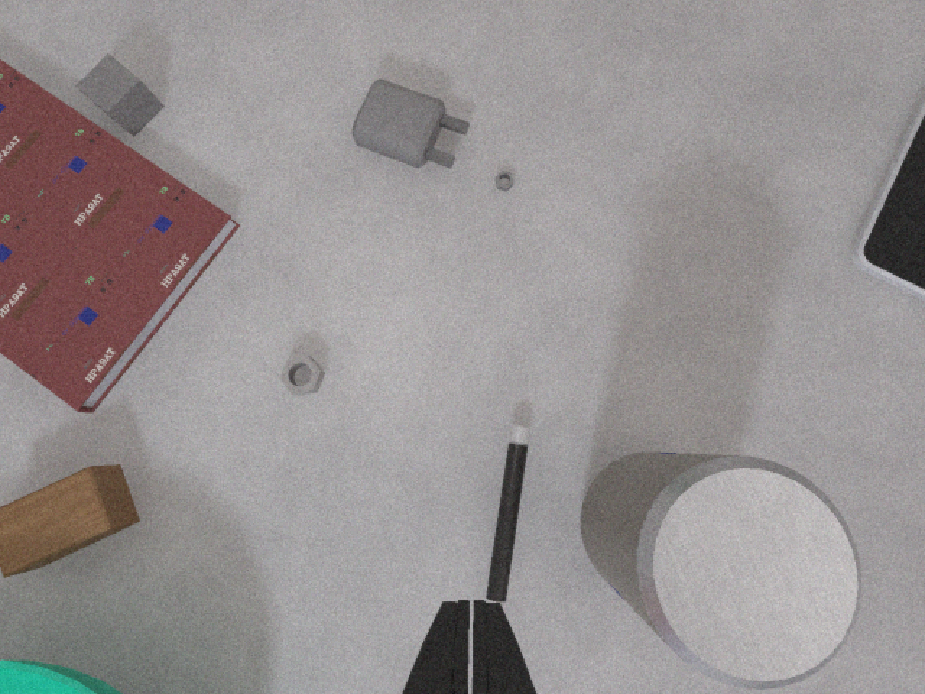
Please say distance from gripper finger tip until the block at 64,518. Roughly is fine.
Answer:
approx. 26 cm
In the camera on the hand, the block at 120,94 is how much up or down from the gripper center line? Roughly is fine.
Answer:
18 cm up
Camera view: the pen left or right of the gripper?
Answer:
right
